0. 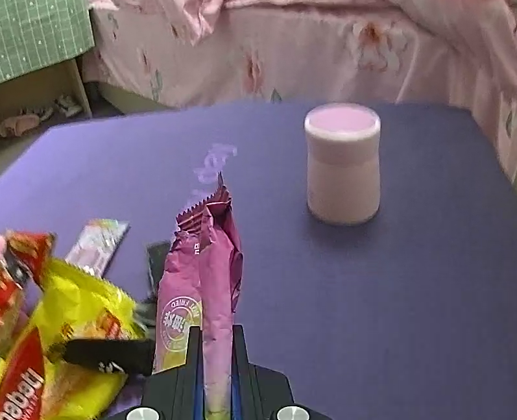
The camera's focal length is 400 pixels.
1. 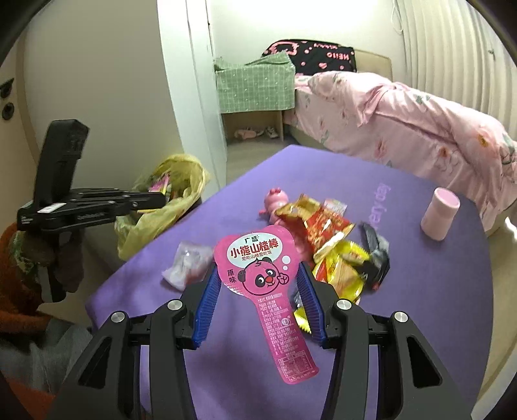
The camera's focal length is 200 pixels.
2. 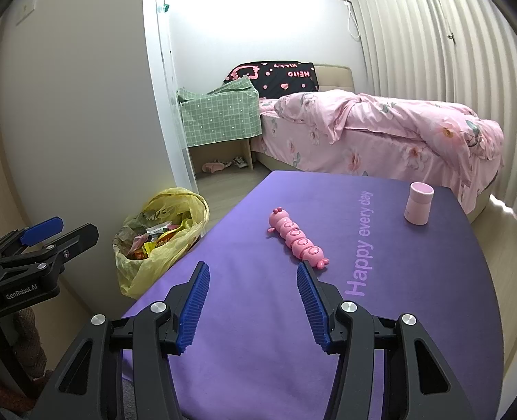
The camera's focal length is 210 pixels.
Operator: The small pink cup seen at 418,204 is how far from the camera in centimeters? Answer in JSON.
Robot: {"result_cm": 30.5}
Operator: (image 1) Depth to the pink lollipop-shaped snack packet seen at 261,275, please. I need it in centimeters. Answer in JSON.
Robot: {"result_cm": 11.3}
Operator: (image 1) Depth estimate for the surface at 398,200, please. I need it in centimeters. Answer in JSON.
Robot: {"result_cm": 30.3}
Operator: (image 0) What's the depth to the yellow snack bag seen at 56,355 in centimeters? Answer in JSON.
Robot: {"result_cm": 18.3}
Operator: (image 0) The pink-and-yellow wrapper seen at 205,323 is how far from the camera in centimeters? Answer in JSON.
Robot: {"result_cm": 10.4}
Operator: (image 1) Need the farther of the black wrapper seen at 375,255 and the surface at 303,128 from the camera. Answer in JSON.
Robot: {"result": "surface at 303,128"}
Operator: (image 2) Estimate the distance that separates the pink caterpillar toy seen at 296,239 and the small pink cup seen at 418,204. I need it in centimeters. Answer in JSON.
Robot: {"result_cm": 23.9}
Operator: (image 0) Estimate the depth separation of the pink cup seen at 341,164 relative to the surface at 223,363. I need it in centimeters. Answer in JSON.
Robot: {"result_cm": 15.3}
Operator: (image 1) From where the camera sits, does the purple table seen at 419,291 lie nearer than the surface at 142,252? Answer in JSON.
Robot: {"result": true}
